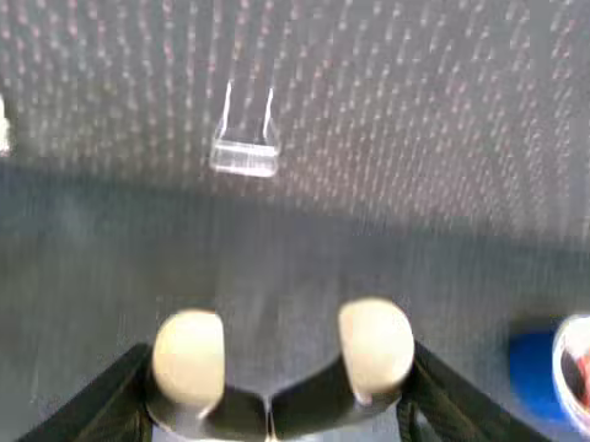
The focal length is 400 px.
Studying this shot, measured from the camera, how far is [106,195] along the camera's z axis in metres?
0.33

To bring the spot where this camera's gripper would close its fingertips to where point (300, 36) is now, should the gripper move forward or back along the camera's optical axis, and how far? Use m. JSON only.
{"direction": "forward", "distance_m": 0.123}

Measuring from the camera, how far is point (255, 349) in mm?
319

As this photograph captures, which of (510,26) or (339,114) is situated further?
(339,114)

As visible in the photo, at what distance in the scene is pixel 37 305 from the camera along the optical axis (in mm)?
286

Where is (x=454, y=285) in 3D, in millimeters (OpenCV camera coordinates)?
(149, 61, 386)

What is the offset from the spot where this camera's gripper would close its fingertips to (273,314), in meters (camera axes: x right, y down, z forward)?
(-0.011, 0.042, 0.236)

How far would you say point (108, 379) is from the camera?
7.7 centimetres

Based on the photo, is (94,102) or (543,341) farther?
(543,341)

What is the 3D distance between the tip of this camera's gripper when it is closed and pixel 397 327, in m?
0.03

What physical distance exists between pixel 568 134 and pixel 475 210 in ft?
0.39

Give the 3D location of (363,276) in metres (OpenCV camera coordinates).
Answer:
(0.061, 0.050, 0.365)

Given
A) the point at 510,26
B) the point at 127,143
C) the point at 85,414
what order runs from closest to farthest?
the point at 85,414
the point at 510,26
the point at 127,143

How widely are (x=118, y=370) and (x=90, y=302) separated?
25.0cm

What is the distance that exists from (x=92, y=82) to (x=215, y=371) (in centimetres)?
24.7

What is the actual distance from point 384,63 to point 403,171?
0.12 metres

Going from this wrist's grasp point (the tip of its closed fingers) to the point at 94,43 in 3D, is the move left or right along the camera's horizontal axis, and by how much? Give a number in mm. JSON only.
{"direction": "left", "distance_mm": 113}

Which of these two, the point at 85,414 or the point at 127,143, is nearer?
the point at 85,414

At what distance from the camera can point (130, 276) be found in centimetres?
31.1

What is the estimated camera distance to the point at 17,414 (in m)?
0.26

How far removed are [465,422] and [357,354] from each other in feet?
0.07

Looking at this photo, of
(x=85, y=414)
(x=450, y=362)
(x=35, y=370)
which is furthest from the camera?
(x=450, y=362)

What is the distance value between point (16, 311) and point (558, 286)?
490 millimetres

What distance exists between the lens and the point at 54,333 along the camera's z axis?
0.28 meters

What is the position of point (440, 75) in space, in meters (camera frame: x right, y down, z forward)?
(0.086, -0.086, 0.242)

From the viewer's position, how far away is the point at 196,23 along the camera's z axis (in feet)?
0.70

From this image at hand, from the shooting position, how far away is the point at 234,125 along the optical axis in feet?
0.96
